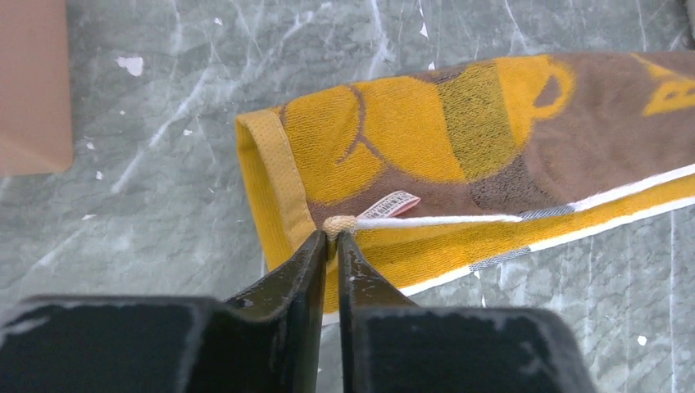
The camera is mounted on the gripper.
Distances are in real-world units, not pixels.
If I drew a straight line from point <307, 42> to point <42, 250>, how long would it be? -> ~0.177 m.
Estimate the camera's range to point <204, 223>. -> ~0.183 m.
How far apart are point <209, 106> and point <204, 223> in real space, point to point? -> ~0.065 m.
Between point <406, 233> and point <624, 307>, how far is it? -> ~0.172 m.
